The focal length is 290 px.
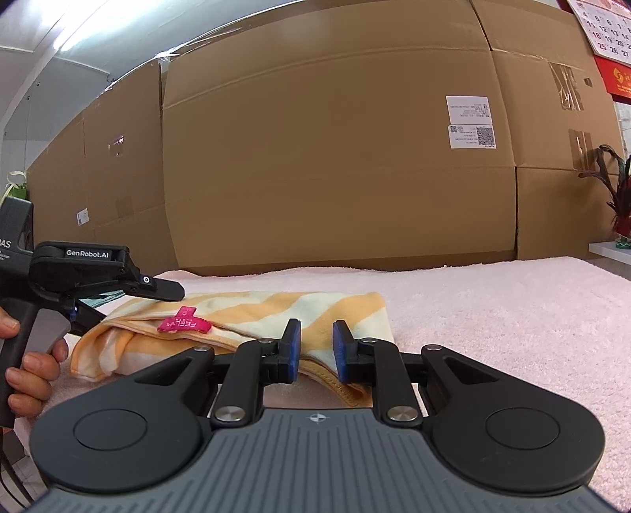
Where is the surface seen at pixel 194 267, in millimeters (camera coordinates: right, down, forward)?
(-269, 24, 599)

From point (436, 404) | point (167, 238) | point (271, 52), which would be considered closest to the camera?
point (436, 404)

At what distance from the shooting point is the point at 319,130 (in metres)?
0.452

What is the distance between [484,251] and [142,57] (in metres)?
1.895

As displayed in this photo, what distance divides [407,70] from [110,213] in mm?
750

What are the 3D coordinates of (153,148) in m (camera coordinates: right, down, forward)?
(-0.368, -0.240, 0.553)

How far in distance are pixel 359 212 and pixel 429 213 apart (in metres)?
0.113

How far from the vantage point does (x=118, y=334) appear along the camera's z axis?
160mm

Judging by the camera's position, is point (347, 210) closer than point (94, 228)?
Yes

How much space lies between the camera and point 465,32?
34.2 cm

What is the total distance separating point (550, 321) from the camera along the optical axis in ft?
0.699

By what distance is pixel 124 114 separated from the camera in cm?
55.0

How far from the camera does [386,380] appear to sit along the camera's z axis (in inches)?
2.79

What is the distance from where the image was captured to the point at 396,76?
0.396 metres

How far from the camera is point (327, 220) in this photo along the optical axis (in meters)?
0.491

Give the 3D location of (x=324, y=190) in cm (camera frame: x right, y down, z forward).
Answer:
(0.8, -10.8, 47.8)

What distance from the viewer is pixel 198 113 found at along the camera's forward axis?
49.8 cm

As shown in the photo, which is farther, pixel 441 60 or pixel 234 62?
pixel 234 62

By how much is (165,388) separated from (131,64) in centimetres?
197.3

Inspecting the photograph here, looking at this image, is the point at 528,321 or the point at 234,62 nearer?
the point at 528,321

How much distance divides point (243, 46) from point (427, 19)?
33.8 cm

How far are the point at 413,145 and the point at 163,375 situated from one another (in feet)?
1.459

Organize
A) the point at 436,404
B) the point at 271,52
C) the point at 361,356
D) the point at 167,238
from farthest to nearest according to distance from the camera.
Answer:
the point at 167,238
the point at 271,52
the point at 361,356
the point at 436,404
